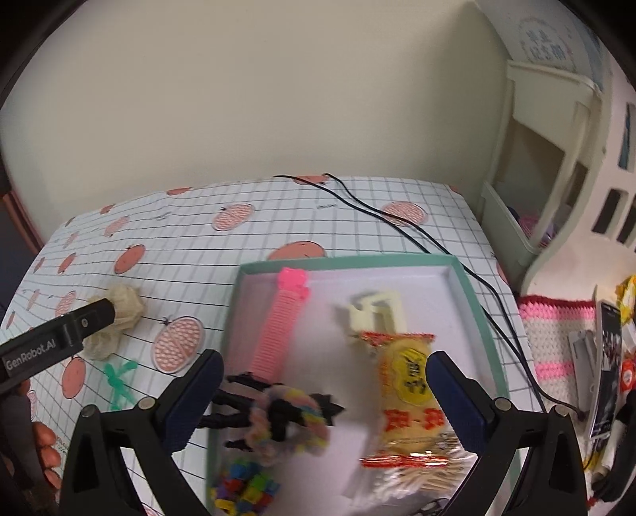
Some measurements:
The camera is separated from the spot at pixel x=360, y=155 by 0.423 m.
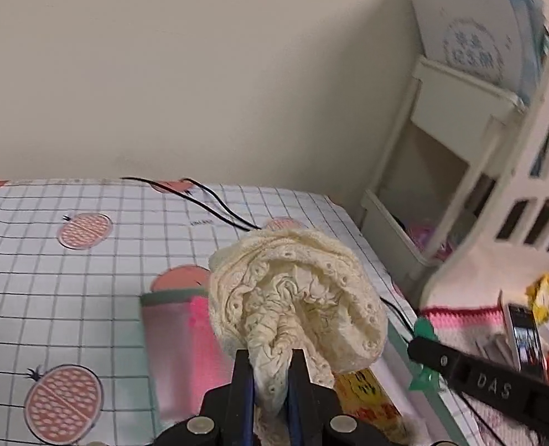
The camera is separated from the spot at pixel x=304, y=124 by 0.546 m.
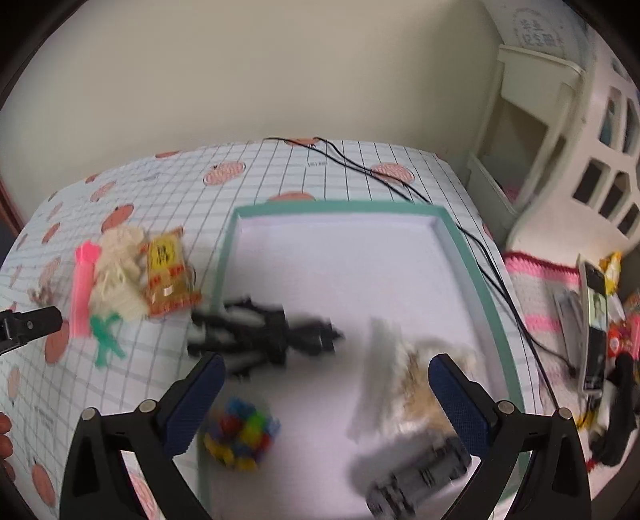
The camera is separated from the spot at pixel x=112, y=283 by 0.160 m.
